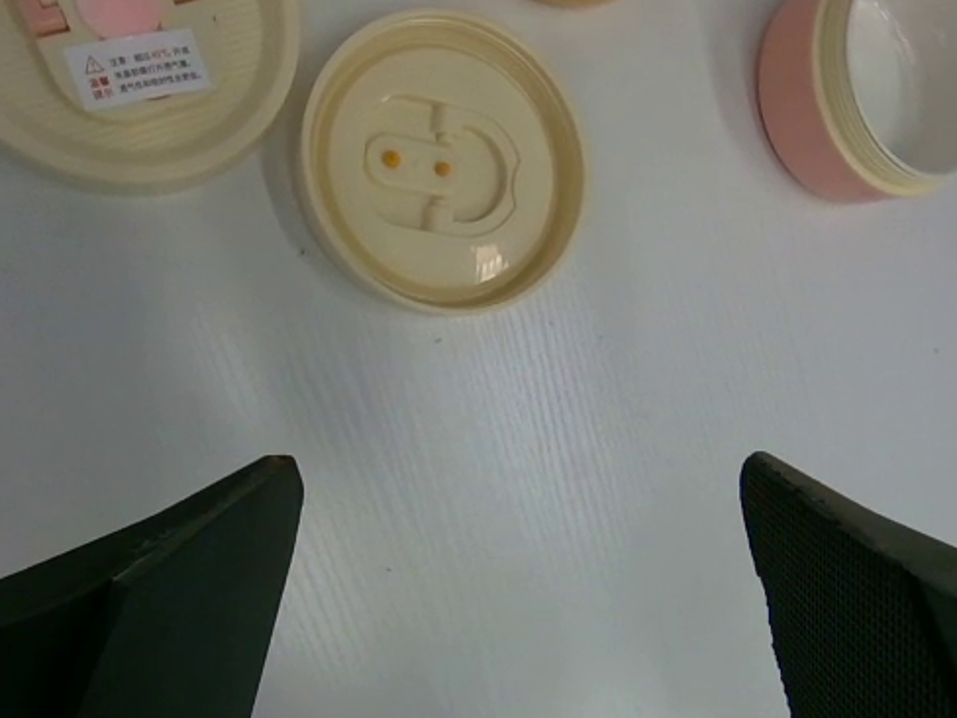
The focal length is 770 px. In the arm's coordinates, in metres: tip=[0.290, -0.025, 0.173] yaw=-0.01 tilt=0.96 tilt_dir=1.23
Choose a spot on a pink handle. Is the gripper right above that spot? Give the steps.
Pink handle: pixel (48, 20)
Going straight down, the gripper lands at: (349, 433)
Error right in the picture ≈ -0.097 m
Error up in the picture ≈ 0.131 m
Picture right, in the arm's axes = (cos(yaw), sin(yaw)) = (cos(-0.01), sin(-0.01)) = (1.000, -0.010)
Picture up, in the arm's axes = (-sin(yaw), cos(yaw)) = (0.010, 1.000)
Move = error right × picture right + error up × picture up = -0.097 × (1.000, -0.010) + 0.131 × (0.010, 1.000) = (-0.096, 0.132) m
Goal = tip + move = (0.290, -0.025) + (-0.096, 0.132) = (0.194, 0.107) m
Length of the move = √((-0.096)² + 0.132²) = 0.163 m
Lined up (within 0.02 m)? 0.163 ≥ 0.02, so no
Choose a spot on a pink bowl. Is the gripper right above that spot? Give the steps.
Pink bowl: pixel (805, 148)
Going straight down, the gripper lands at: (349, 433)
Error right in the picture ≈ 0.212 m
Error up in the picture ≈ 0.129 m
Picture right, in the arm's axes = (cos(yaw), sin(yaw)) = (cos(-0.01), sin(-0.01)) = (1.000, -0.010)
Picture up, in the arm's axes = (-sin(yaw), cos(yaw)) = (0.010, 1.000)
Move = error right × picture right + error up × picture up = 0.212 × (1.000, -0.010) + 0.129 × (0.010, 1.000) = (0.213, 0.127) m
Goal = tip + move = (0.290, -0.025) + (0.213, 0.127) = (0.503, 0.102) m
Length of the move = √(0.213² + 0.127²) = 0.248 m
Lined up (within 0.02 m)? 0.248 ≥ 0.02, so no
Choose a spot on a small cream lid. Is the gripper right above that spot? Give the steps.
Small cream lid: pixel (440, 157)
Going straight down, the gripper lands at: (349, 433)
Error right in the picture ≈ 0.035 m
Error up in the picture ≈ 0.107 m
Picture right, in the arm's axes = (cos(yaw), sin(yaw)) = (cos(-0.01), sin(-0.01)) = (1.000, -0.010)
Picture up, in the arm's axes = (-sin(yaw), cos(yaw)) = (0.010, 1.000)
Move = error right × picture right + error up × picture up = 0.035 × (1.000, -0.010) + 0.107 × (0.010, 1.000) = (0.036, 0.107) m
Goal = tip + move = (0.290, -0.025) + (0.036, 0.107) = (0.326, 0.082) m
Length of the move = √(0.036² + 0.107²) = 0.113 m
Lined up (within 0.02 m)? 0.113 ≥ 0.02, so no
